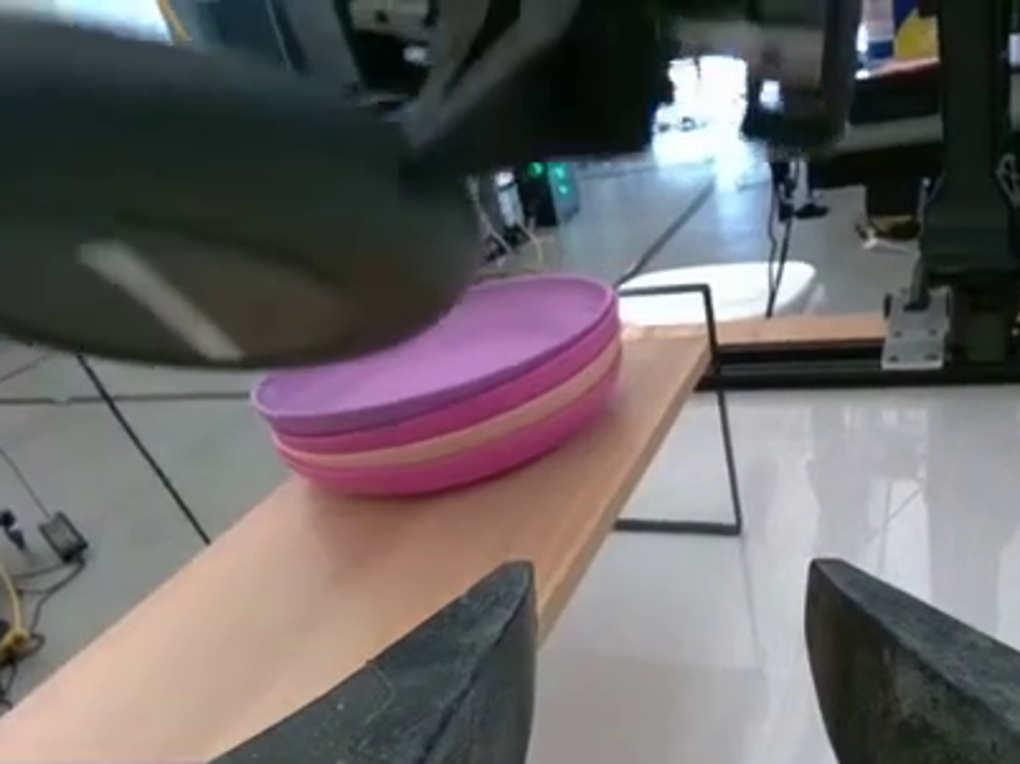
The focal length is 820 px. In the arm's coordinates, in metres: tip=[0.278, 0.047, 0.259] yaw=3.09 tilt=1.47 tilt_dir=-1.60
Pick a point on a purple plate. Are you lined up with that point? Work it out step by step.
Purple plate: at (518, 318)
Where the gripper would land, going straight down: below the image
Gap right in the image ~ -0.077 m
Gap up in the image ~ 0.377 m
Image right, in the arm's axes = (cos(yaw), sin(yaw)) = (cos(3.09), sin(3.09)) = (-0.999, 0.052)
Image up, in the arm's axes = (-sin(yaw), cos(yaw)) = (-0.052, -0.999)
Move = gap right * image right + gap up * image up = -0.077 * (-0.999, 0.052) + 0.377 * (-0.052, -0.999) = (0.057, -0.381) m
Target = tip + move = (0.278, 0.047) + (0.057, -0.381) = (0.335, -0.334) m
Distance to move = sqrt(0.057**2 + (-0.381)**2) = 0.385 m
Lined up (within 0.02 m)? 0.385 >= 0.02, so no
